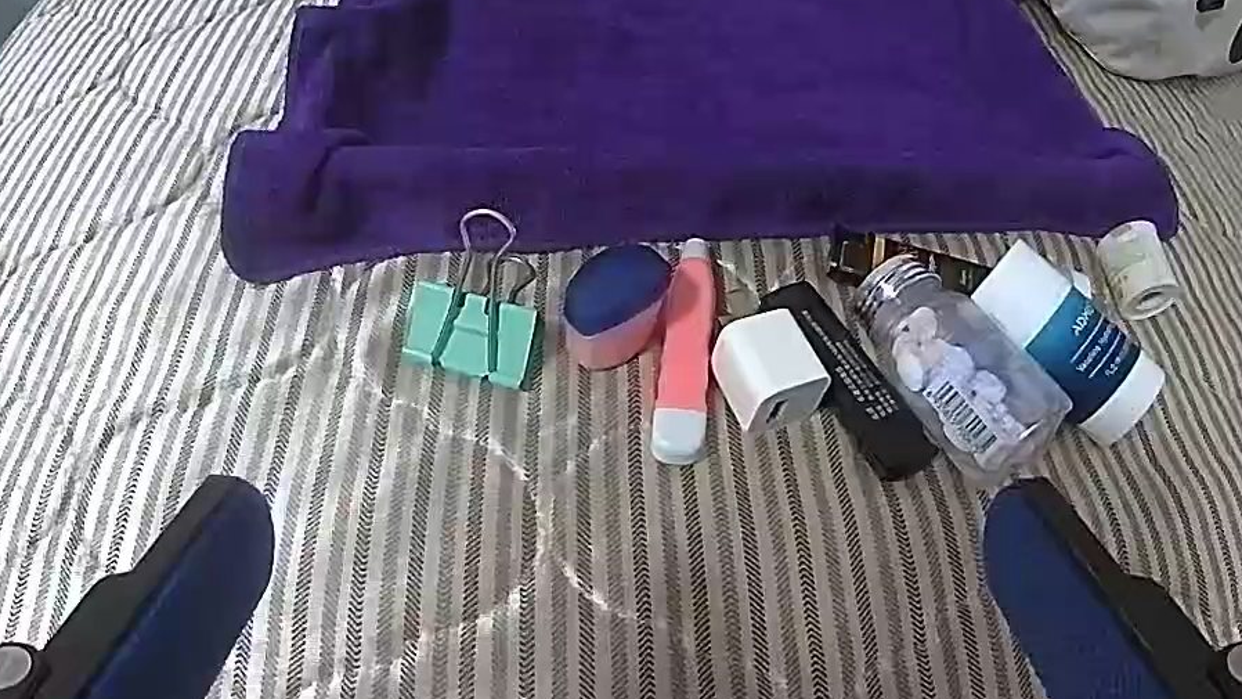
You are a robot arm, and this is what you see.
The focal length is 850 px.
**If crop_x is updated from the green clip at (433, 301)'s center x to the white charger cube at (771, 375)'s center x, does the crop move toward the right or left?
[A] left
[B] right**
B

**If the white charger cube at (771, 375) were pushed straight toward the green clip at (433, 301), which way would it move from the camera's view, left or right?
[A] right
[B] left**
B

